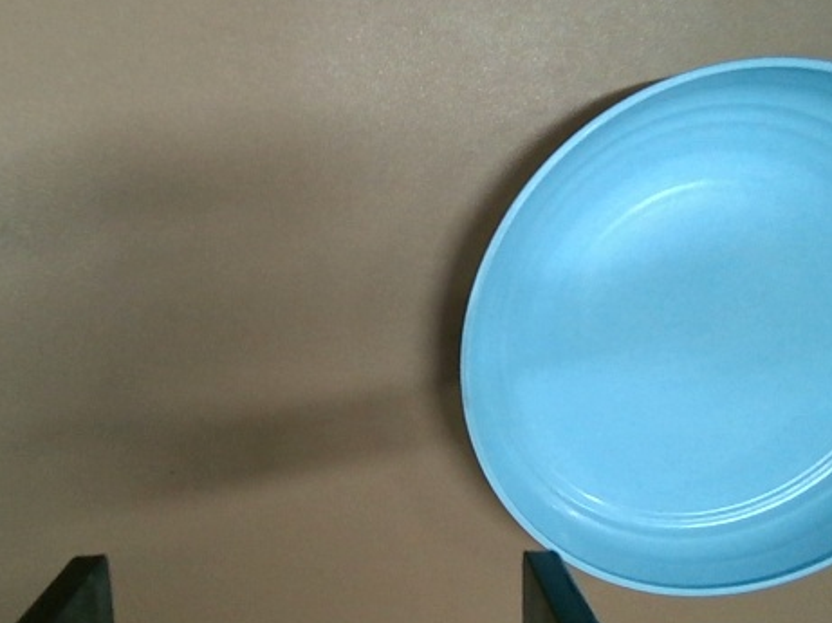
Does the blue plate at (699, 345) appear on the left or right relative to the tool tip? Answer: Right.
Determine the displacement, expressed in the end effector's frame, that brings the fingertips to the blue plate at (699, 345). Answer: 14.0 cm right, then 3.3 cm up, then 10.6 cm forward.
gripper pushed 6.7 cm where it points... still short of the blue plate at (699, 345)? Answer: Yes.
